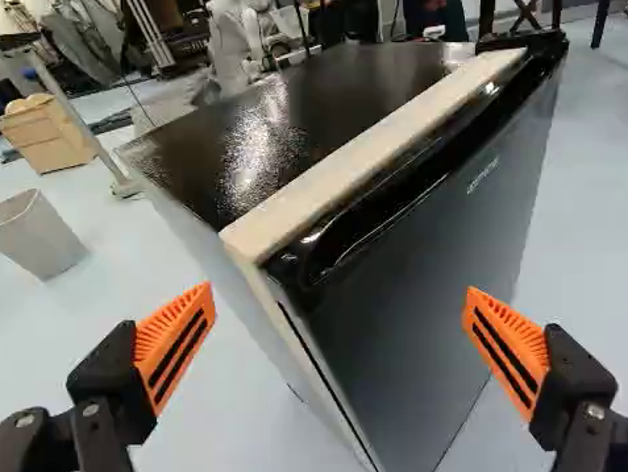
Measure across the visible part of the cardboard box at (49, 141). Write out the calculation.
Physical size ≈ 69.1 cm
Opposite edges: (16, 102), (70, 166)
Size in the image = √((70 − 16)² + (166 − 102)²) = 84 px
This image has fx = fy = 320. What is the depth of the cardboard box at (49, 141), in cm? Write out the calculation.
Distance from the camera = focal length × physical size / size in the image = 320 × 69.1 / 84 = 263.2 cm
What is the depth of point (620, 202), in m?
1.246
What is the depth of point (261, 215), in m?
0.237
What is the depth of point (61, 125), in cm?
271.6
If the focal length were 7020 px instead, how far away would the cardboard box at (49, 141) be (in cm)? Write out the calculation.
Distance from the camera = focal length × physical size / size in the image = 7020 × 69.1 / 84 = 5774.8 cm
